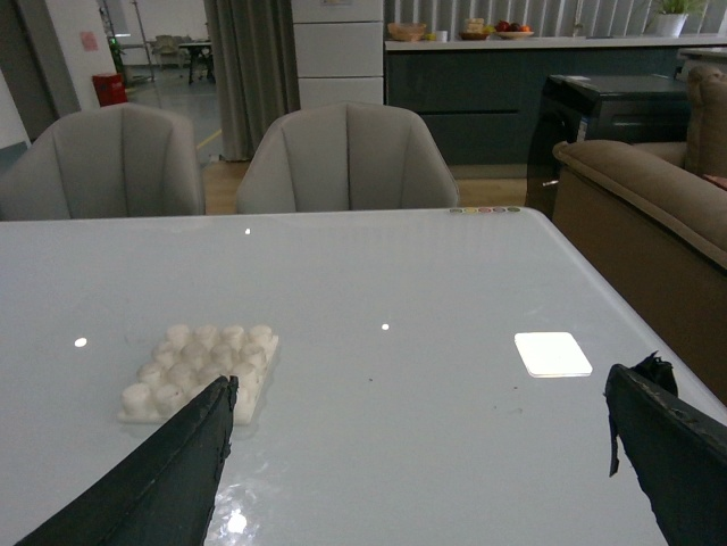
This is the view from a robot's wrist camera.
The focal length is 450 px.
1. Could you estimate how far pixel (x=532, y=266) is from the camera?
About 69.4 centimetres.
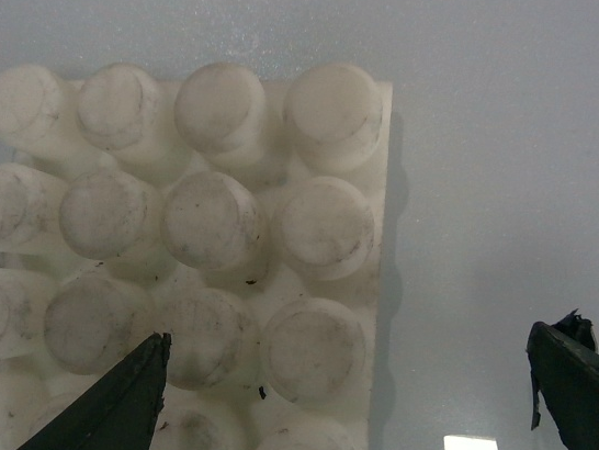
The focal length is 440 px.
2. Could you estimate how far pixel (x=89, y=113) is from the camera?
About 13.2 centimetres.
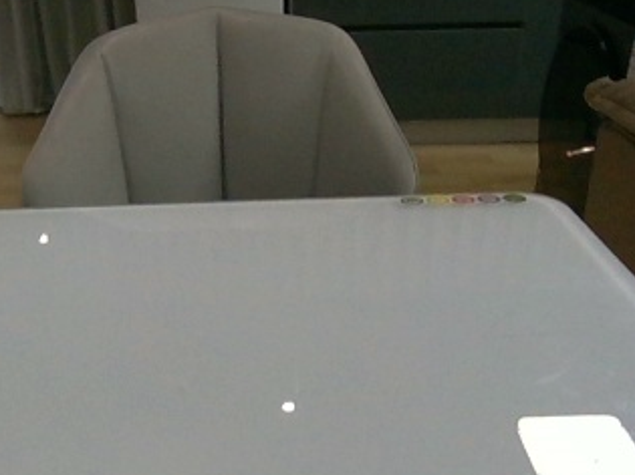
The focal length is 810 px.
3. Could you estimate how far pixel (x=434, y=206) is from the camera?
About 88.6 centimetres.
